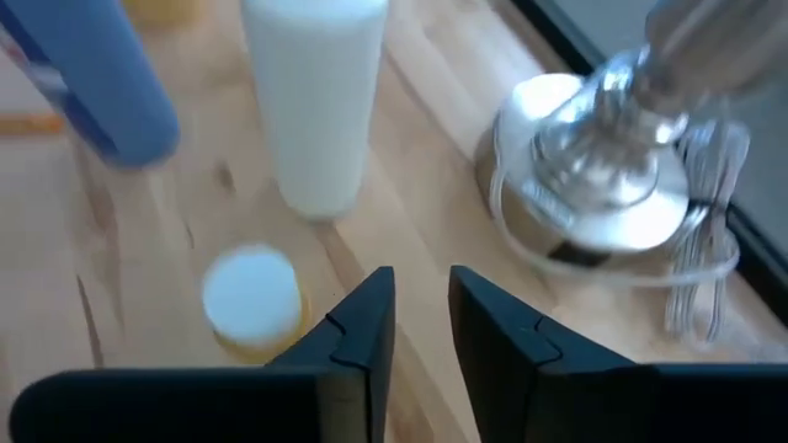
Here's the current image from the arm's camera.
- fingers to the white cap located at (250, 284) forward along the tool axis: 5 mm
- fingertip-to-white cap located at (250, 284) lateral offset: left 51 mm
